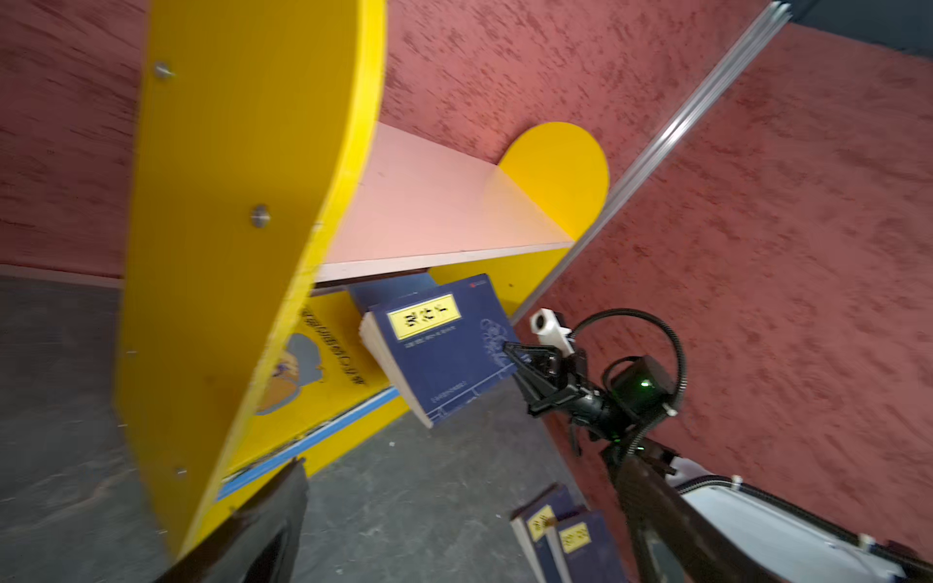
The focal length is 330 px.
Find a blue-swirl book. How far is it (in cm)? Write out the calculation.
Position in the image: (435, 334)
Edges: (414, 292), (479, 394)
Size in pixels = √((479 − 414)² + (394 − 292)²) = 121 px
Physical size ≈ 12.9 cm
Distance from the camera = focal length × physical size ÷ size in pixels = 330 × 12.9 ÷ 121 = 35.2 cm
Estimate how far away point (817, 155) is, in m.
0.61
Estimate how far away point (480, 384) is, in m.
0.38
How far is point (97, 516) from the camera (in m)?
0.33
